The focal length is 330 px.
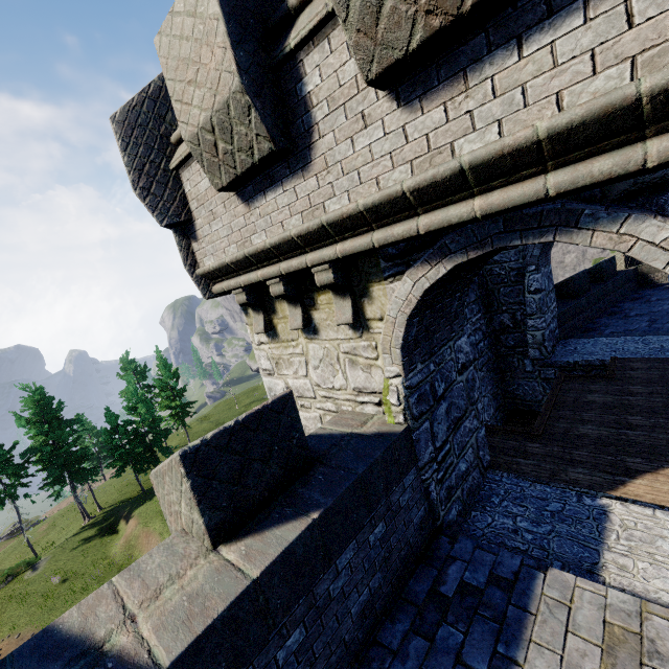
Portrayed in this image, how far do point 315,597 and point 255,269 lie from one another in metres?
4.13

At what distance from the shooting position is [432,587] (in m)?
3.96

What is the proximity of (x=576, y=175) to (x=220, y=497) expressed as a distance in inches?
153

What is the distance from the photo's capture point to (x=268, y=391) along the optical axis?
6.69 meters

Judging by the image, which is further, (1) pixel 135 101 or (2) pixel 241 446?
(1) pixel 135 101

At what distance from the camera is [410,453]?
4.35 m

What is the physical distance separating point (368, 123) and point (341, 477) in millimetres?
3565

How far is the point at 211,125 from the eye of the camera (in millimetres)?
3871

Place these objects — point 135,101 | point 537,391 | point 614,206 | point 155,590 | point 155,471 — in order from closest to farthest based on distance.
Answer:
point 614,206, point 155,590, point 155,471, point 135,101, point 537,391

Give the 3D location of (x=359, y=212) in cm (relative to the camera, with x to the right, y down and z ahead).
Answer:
(25, -126, 347)

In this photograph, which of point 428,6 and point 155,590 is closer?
point 428,6

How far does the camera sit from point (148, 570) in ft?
9.82

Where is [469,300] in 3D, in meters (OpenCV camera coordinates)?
(4.12, -1.03, 10.19)

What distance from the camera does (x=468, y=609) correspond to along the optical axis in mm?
3623

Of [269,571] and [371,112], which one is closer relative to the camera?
[269,571]

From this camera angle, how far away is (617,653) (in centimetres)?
297

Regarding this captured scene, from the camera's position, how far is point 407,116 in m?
2.91

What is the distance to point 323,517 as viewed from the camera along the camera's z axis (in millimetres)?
3180

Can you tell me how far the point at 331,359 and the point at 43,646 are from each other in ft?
12.9

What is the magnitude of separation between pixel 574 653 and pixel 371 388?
3213 millimetres

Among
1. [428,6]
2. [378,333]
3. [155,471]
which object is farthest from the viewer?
[378,333]

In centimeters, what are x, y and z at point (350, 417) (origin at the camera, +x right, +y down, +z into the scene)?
(24, 124, 499)

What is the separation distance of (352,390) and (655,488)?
4.77 metres
